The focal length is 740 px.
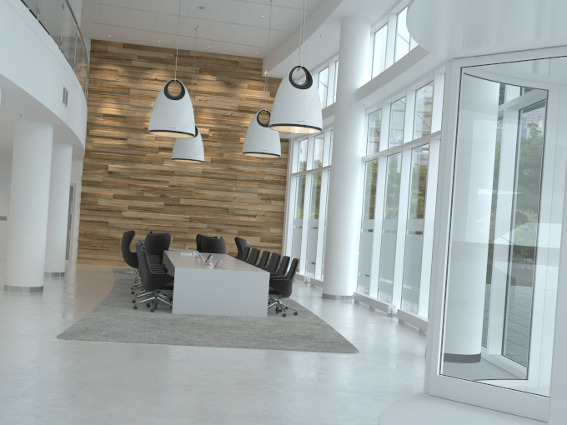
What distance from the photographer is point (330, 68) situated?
20074 mm

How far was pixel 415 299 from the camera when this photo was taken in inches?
507

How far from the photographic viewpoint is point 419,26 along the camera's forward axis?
5.86 m

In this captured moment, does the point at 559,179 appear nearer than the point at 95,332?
Yes

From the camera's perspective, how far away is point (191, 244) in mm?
22852

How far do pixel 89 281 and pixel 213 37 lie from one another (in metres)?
8.16

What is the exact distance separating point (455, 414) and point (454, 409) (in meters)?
0.18

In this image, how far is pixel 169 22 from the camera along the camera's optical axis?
19960 millimetres

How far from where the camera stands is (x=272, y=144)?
1662cm

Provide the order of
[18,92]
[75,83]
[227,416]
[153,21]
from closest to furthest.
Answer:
[227,416], [18,92], [75,83], [153,21]

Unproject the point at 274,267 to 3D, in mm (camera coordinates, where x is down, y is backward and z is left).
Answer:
(1040, -13835, 161)

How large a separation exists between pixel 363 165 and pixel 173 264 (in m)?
6.14

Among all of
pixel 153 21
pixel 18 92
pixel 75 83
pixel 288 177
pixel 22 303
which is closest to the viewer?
pixel 18 92

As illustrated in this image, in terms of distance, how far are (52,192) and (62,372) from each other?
1111 centimetres

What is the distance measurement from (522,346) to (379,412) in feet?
4.47

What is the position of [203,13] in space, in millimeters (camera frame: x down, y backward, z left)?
(-4970, -18847, 2002)

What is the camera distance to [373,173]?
16215 millimetres

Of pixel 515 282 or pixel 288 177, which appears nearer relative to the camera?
pixel 515 282

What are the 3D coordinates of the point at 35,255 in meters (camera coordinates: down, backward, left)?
(0.78, -13.59, 4.48)

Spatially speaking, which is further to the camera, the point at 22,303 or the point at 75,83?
the point at 75,83

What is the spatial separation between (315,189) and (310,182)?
0.55m

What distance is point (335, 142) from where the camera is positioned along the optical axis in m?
16.2

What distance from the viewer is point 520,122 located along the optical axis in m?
6.33
